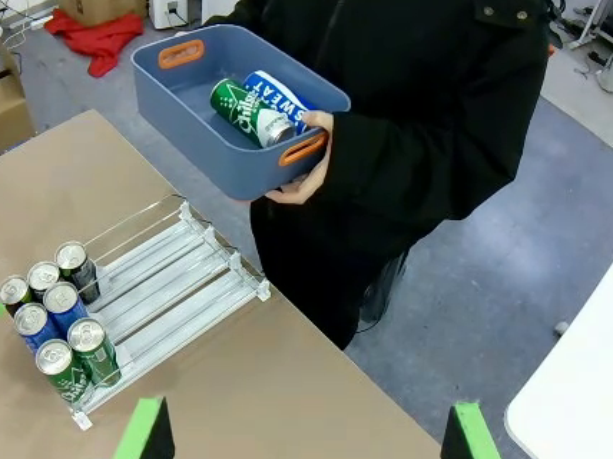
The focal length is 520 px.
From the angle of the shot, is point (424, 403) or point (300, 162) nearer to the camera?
point (300, 162)

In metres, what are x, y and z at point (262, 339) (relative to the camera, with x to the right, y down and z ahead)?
(-0.070, 0.176, 0.815)

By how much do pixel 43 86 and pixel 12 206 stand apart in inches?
77.53

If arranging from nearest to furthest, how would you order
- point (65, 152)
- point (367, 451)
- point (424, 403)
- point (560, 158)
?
point (367, 451)
point (65, 152)
point (424, 403)
point (560, 158)

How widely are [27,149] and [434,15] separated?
2.956ft

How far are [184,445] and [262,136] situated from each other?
0.451 meters

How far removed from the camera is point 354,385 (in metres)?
0.779

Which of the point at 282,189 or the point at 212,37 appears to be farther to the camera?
the point at 212,37

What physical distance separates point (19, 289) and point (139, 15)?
2.824 metres

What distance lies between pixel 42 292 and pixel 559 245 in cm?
219.5

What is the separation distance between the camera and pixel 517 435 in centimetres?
75.5

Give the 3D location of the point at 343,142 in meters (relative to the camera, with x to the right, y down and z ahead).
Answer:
(0.044, -0.105, 0.614)

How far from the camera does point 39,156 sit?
3.365ft

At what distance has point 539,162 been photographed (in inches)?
102.03

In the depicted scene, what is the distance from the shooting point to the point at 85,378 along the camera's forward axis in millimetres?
669

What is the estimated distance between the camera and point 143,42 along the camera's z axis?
2.866 m

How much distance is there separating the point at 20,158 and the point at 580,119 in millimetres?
3128

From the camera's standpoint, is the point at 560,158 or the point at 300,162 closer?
the point at 300,162

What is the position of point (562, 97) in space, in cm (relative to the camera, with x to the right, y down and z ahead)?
(168.8, -89.9, 307.6)

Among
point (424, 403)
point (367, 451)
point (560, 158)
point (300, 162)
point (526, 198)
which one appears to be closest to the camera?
point (300, 162)

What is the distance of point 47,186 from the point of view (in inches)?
38.31

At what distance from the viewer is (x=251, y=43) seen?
73.3 centimetres

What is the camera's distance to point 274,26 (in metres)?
0.757
